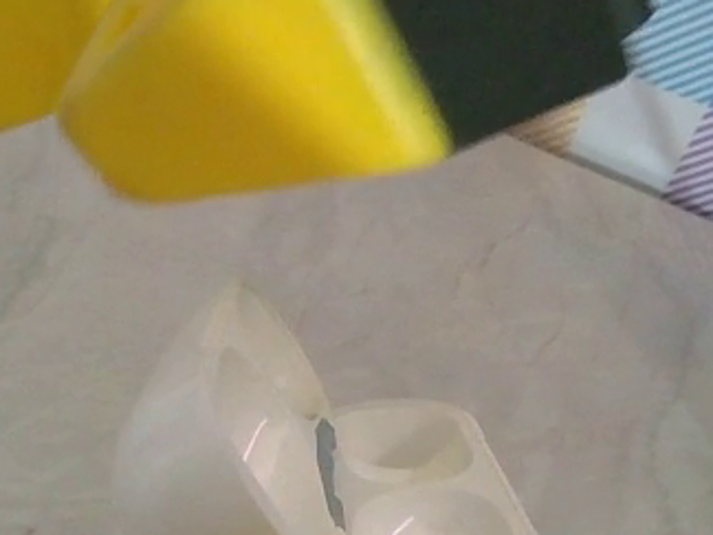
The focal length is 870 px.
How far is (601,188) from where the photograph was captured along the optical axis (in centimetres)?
66.7

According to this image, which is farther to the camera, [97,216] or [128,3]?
[97,216]

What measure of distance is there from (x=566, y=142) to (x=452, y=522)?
666 millimetres

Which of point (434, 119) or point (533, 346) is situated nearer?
point (434, 119)

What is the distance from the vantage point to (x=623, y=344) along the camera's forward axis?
515 millimetres

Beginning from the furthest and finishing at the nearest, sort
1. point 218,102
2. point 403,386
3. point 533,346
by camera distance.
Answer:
point 533,346, point 403,386, point 218,102

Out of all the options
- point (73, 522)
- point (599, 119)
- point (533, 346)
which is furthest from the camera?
point (599, 119)

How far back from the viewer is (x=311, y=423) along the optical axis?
0.308 feet

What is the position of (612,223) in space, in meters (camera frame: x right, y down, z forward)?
(0.191, -0.033, 0.628)

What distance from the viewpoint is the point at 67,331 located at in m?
0.426

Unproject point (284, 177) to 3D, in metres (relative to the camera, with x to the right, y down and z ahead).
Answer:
(-0.008, -0.010, 0.097)

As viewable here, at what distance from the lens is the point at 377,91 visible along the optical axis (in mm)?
89

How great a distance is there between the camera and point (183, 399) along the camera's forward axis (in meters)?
0.066

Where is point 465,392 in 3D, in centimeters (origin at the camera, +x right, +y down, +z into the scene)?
(5.8, 6.6, 45.3)

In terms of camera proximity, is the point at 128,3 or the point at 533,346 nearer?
the point at 128,3

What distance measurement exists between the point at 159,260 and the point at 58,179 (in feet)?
0.291

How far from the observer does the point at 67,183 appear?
51.8 cm

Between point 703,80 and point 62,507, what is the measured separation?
0.537 m

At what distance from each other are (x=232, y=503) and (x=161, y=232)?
45.2cm

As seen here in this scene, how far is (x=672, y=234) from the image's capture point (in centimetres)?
63.7

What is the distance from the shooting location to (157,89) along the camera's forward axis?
9.0 centimetres

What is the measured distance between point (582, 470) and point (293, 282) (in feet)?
0.614

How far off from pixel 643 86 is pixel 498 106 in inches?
24.19
